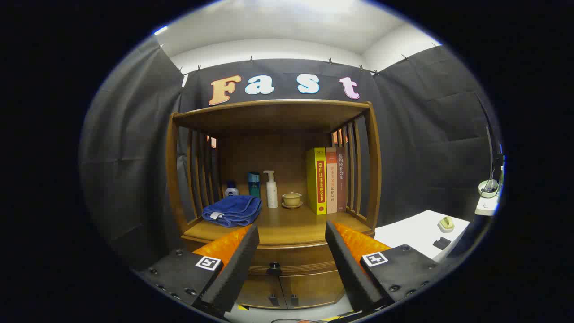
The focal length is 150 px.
The Euclidean distance from the spot at pixel 296,85 to the drawer at 287,262 measures 121.2 centimetres.
The wooden cabinet at 287,233 has a depth from the camera of 36.7 centimetres.
Along the camera's viewing axis, the drawer at 287,262 is 30.7 centimetres out.
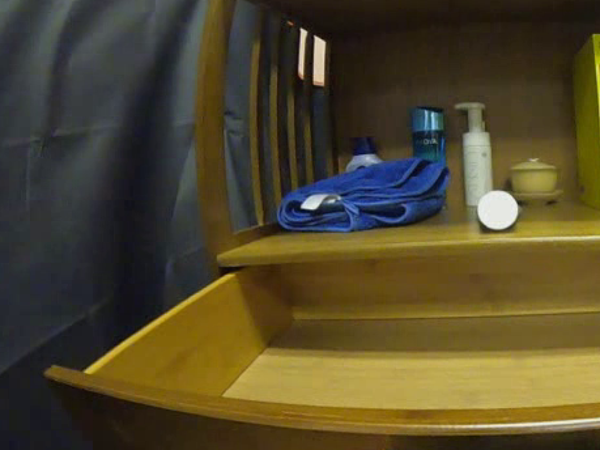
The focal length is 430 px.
The Euclidean distance from the teal can at 428,132 to the folded blue towel at 366,195 measures 21.6 centimetres.
The spot at pixel 297,292 has a depth from the camera of 52.3 centimetres.
Along the camera's viewing axis, the folded blue towel at 366,195 is 47.3 centimetres out.
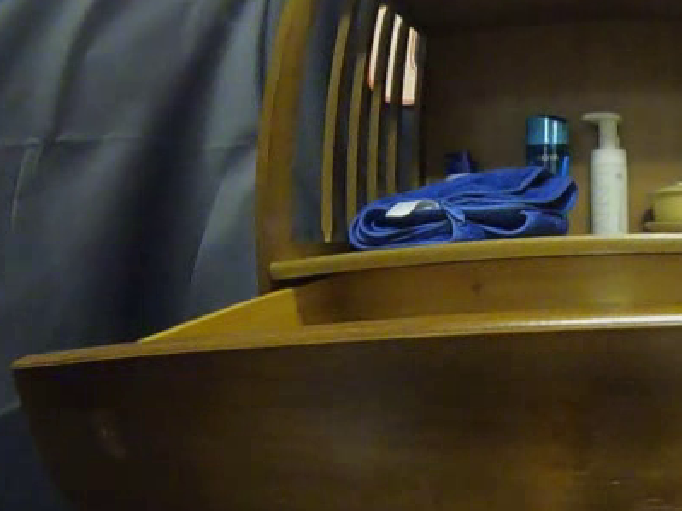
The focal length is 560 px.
The Euclidean distance from the white pump bottle at 609,175 to the spot at pixel 211,182 measures 80.3 centimetres.
The spot at pixel 219,390 has a depth from the camera of 18.0 centimetres.
Along the camera's viewing axis, the blue cloth at 462,209 is 46.0 centimetres out.
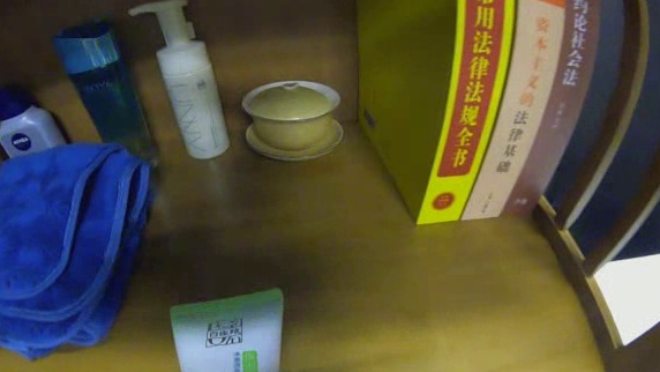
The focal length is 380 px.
The Euclidean distance from the spot at pixel 160,143 to the towel at 46,247 measures 21.4 centimetres.
The towel at 46,247 has a depth from the camera of 17.9 centimetres.
Along the camera's viewing axis, the lidded cup at 291,118 is 29.9 centimetres out.
